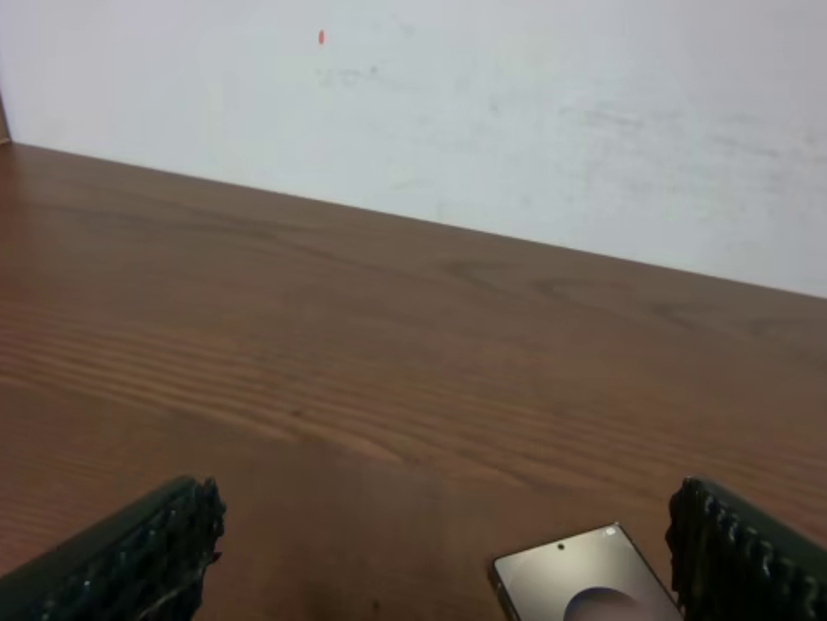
camera depth of the phone: 26 cm
Camera frame vertical offset sign from the gripper axis for the phone: Down
required lateral move for the phone: Right
